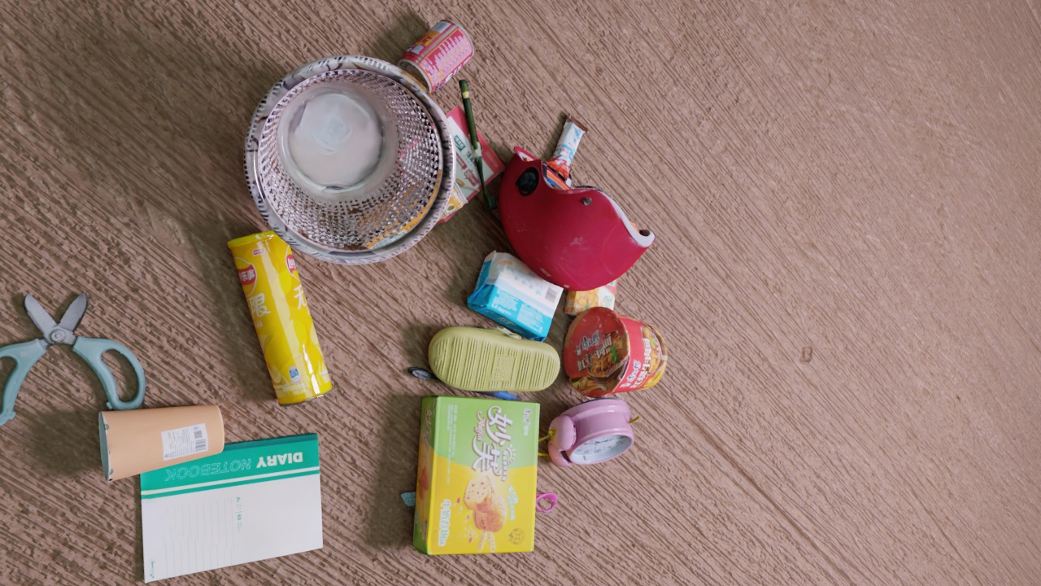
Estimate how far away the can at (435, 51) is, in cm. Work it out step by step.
Edges: (414, 76), (464, 30)
Physical size parallel to the image plane: about 9.5 cm
Size in the image = sqrt((464 - 414)^2 + (76 - 30)^2) = 68 px
Focal length: about 750 px
Distance from the camera = focal length * physical size / size in the image = 750 * 9.5 / 68 = 104.8 cm
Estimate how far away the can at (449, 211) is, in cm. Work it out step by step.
Edges: (368, 249), (459, 184)
Physical size parallel to the image plane: about 14.7 cm
Size in the image = sqrt((459 - 368)^2 + (249 - 184)^2) = 112 px
Distance from the camera = focal length * physical size / size in the image = 750 * 14.7 / 112 = 98.4 cm
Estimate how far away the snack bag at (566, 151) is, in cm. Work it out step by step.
Edges: (578, 122), (557, 172)
Physical size parallel to the image plane: about 8.5 cm
Size in the image = sqrt((578 - 557)^2 + (172 - 122)^2) = 54 px
Distance from the camera = focal length * physical size / size in the image = 750 * 8.5 / 54 = 118.1 cm
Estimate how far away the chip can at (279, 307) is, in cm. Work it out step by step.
Edges: (253, 233), (307, 401)
Physical size parallel to the image plane: about 21.7 cm
Size in the image = sqrt((307 - 253)^2 + (401 - 233)^2) = 176 px
Distance from the camera = focal length * physical size / size in the image = 750 * 21.7 / 176 = 92.5 cm
